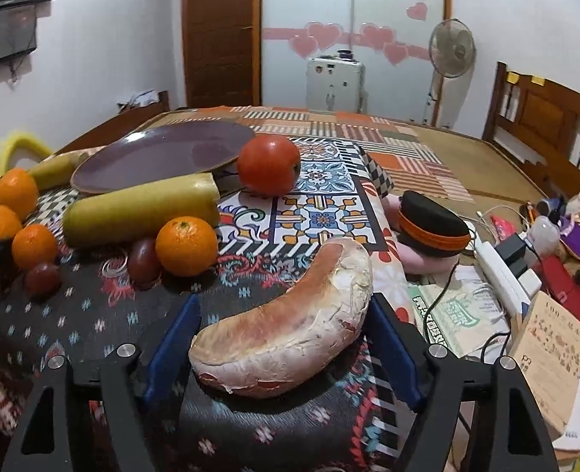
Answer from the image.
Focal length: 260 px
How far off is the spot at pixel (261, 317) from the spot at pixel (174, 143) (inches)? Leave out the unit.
10.5
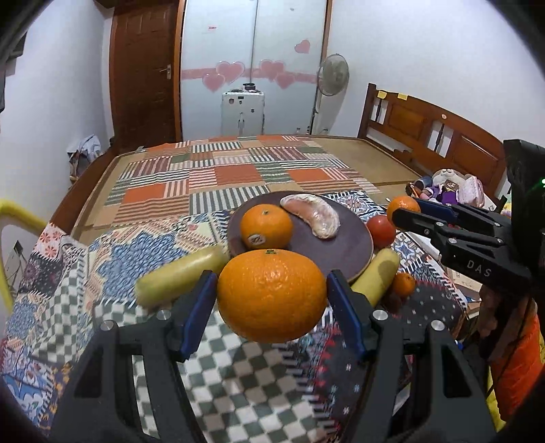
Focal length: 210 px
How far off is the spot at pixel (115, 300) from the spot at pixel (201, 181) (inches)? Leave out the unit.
25.9
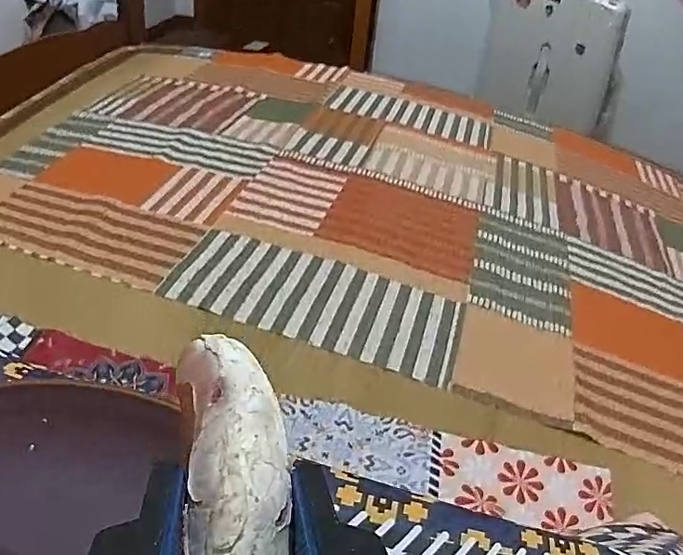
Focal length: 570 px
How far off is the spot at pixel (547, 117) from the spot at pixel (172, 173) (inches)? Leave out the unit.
45.6
